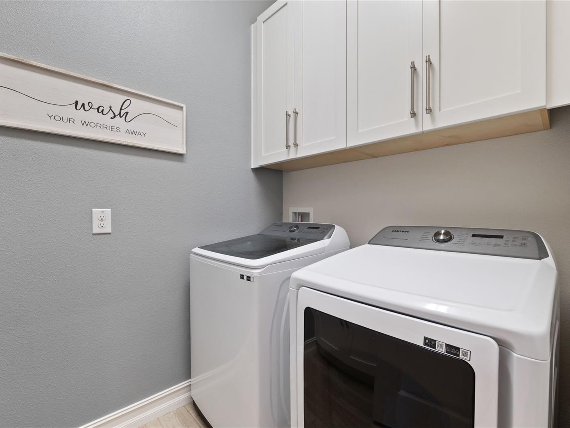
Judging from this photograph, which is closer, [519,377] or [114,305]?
[519,377]

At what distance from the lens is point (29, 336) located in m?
1.22

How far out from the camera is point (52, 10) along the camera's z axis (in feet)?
4.11

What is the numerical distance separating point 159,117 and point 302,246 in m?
1.06

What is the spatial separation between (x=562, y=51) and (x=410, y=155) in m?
0.68

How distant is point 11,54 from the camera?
1.17 m

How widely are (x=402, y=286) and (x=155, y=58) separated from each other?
168 cm

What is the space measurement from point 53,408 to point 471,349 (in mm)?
1700

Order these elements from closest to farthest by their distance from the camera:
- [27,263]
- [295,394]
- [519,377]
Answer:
[519,377] < [295,394] < [27,263]

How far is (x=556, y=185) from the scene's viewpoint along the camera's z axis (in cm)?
99

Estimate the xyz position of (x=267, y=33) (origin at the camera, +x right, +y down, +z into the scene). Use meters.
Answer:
(-0.11, -1.18, 1.77)

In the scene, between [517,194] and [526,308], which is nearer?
[526,308]

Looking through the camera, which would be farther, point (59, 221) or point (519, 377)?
point (59, 221)

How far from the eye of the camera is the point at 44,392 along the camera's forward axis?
1246mm

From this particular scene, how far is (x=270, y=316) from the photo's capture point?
1.13m

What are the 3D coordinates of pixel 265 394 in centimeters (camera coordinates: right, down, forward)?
(-8, 73, 110)

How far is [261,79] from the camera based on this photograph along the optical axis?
1834mm

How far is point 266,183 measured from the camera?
2.03 meters

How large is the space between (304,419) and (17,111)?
5.40ft

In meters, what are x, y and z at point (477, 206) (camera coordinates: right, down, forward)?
(0.87, -0.03, 1.18)

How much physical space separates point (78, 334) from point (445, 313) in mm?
1560

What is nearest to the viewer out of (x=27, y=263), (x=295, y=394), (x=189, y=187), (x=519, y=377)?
(x=519, y=377)

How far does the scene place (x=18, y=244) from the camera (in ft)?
3.91
